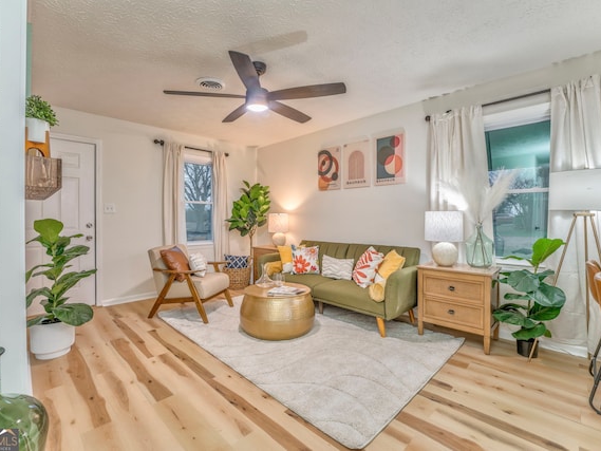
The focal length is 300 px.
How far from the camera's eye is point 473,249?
2808mm

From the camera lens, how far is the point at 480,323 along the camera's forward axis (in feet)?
8.41

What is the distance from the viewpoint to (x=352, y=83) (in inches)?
114

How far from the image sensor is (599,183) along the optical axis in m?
2.19

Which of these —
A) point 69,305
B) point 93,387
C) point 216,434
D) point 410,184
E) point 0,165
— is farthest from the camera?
point 410,184

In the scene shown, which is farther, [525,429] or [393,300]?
[393,300]

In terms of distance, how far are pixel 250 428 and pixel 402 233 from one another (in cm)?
263

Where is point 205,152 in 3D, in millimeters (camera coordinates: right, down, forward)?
(-1525, -1163, 4706)

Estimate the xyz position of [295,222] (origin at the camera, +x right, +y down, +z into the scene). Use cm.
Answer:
(-9, -5, 479)

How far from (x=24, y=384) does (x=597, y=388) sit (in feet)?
10.2

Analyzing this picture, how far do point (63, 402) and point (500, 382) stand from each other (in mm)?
2842

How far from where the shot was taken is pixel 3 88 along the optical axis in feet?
3.50

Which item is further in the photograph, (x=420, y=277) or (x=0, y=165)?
(x=420, y=277)

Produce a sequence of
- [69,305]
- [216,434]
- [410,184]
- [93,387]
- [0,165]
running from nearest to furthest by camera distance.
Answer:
[0,165] < [216,434] < [93,387] < [69,305] < [410,184]

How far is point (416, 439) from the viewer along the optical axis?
155 centimetres

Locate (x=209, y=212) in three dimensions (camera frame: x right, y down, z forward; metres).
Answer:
(-1.50, -0.21, 4.84)

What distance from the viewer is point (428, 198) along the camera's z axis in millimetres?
3325

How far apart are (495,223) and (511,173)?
630 millimetres

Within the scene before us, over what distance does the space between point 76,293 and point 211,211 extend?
2.09 m

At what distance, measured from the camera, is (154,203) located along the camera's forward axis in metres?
4.19

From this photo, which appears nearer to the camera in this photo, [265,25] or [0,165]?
[0,165]

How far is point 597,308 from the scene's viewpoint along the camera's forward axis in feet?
7.83

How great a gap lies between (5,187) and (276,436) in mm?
1645
